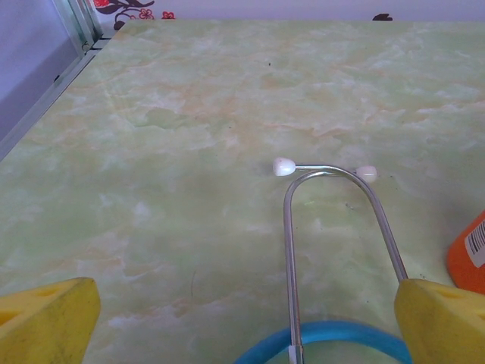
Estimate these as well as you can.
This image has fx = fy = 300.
Q1. Suppose a hand passes sideways just in front of the lens, blocking the orange cylinder at (470, 254) later than the stethoscope at (289, 229). From which side, left or right, did it enter?
A1. left

Q2. A person stands opposite the camera, facing it. Is 'reach right from the orange cylinder at (470, 254)' the right advice for getting the stethoscope at (289, 229)?
A2. yes

